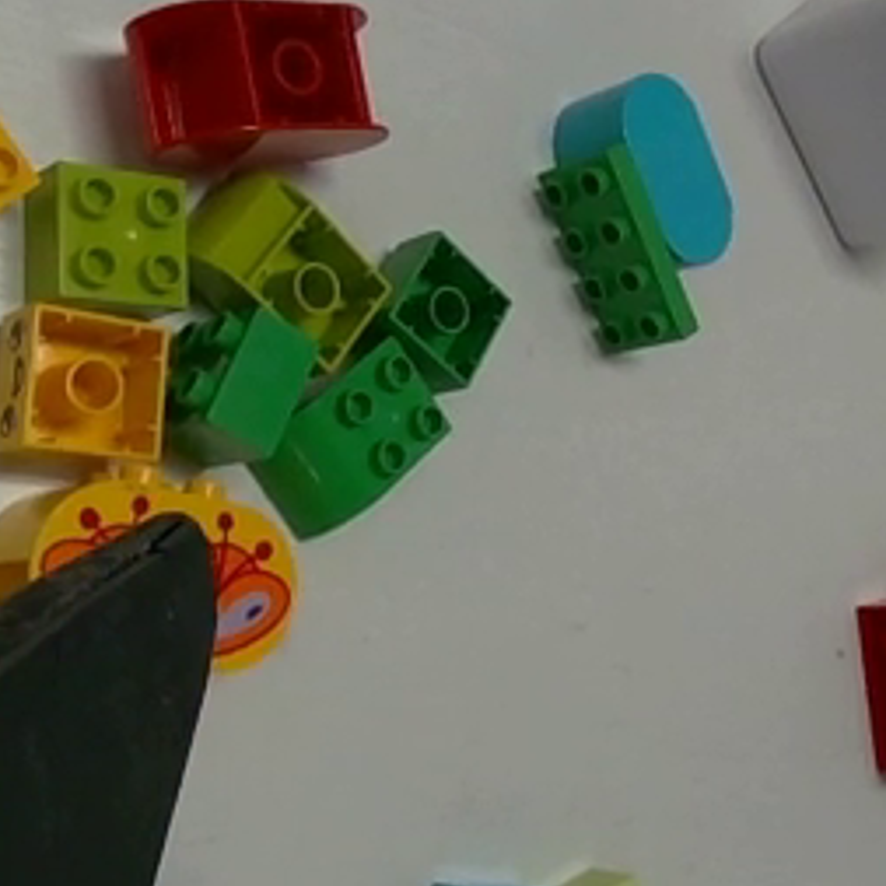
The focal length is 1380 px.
Query: Which would be the incorrect pick if the instruction was 'take the one on the left in this view', the green hollow brick at (110, 232) or the rounded cyan lego at (646, 117)?
Result: the rounded cyan lego
Query: If the rounded cyan lego at (646, 117) is going to bump into the green hollow brick at (110, 232) by moving sideways, it has to move which way in the picture, left or right?
Result: left
